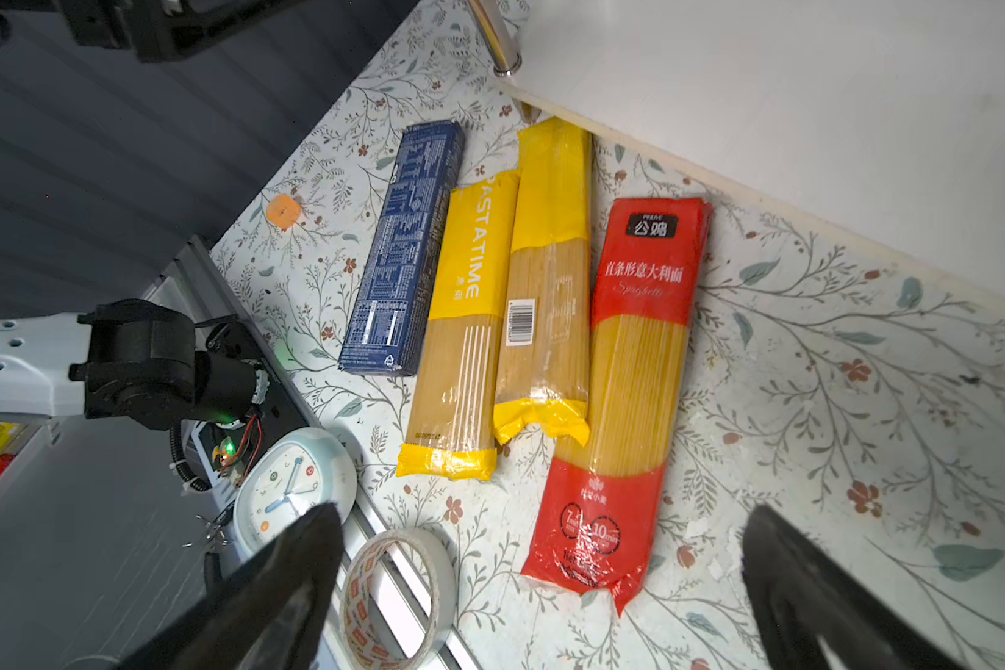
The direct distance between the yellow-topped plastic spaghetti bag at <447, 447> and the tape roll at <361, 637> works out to 15 cm.
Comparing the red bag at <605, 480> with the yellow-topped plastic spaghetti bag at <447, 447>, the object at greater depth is the yellow-topped plastic spaghetti bag.
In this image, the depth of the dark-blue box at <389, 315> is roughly 39 cm.
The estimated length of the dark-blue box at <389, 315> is 27 cm.
